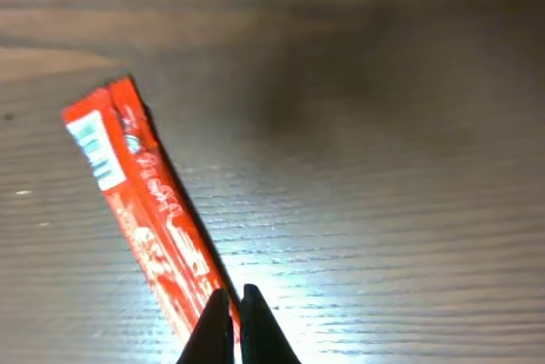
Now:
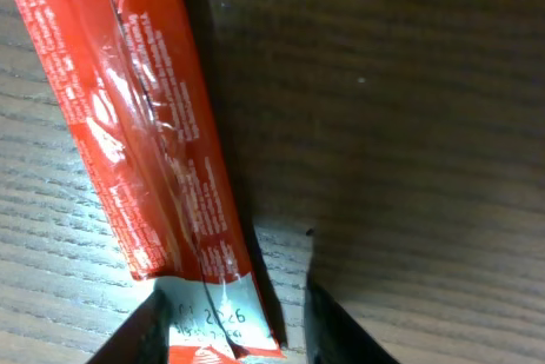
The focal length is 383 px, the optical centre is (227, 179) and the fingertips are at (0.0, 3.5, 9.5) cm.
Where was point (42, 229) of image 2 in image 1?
[142, 338]
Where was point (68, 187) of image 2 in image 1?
[152, 312]
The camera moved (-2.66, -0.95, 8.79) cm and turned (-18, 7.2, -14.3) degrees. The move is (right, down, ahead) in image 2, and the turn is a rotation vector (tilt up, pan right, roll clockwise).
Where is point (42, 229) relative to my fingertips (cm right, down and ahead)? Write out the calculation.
Same point in image 1: (142, 338)
Lens distortion: small
Corrected for the turn = (142, 338) rotated by (18, -7.2, 14.3) degrees = (76, 184)
Disparity in y = 184 - 229 = -45 px
Pixels from centre = 184 - 179 = 5 px
Depth = (focal length · move down - pixels from centre · move ahead) / disparity = (383 · (-0.95) - 5 · 8.79) / (-45) = (-363.85 - 43.95) / (-45) = -407.8 / (-45) = 9.1 cm
Right of the camera = (x - centre x) · depth / focal length = (42 - 227) · 9.1 / 383 = -4.4 cm
Down from the camera = (y - centre y) · depth / focal length = (229 - 179) · 9.1 / 383 = 1.2 cm
From the fingertips = (right, down, depth) - fingertips = (-4.4, 1.2, 9.1) - (0.0, 3.5, 9.5) = (-4.4, -2.3, -0.4) cm
Would closing now pinch that exact spot? no
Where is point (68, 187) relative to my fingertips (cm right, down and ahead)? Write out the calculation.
Same point in image 1: (152, 312)
Lens distortion: small
Corrected for the turn = (152, 312) rotated by (18, -7.2, 14.3) degrees = (90, 162)
Disparity in y = 162 - 187 = -25 px
Pixels from centre = 162 - 179 = -17 px
Depth = (focal length · move down - pixels from centre · move ahead) / disparity = (383 · (-0.95) - (-17) · 8.79) / (-25) = (-363.85 - (-149.43)) / (-25) = -214.42 / (-25) = 8.6 cm
Right of the camera = (x - centre x) · depth / focal length = (68 - 227) · 8.6 / 383 = -3.6 cm
Down from the camera = (y - centre y) · depth / focal length = (187 - 179) · 8.6 / 383 = 0.2 cm
From the fingertips = (right, down, depth) - fingertips = (-3.6, 0.2, 8.6) - (0.0, 3.5, 9.5) = (-3.6, -3.3, -0.9) cm
Would closing now pinch that exact spot? no
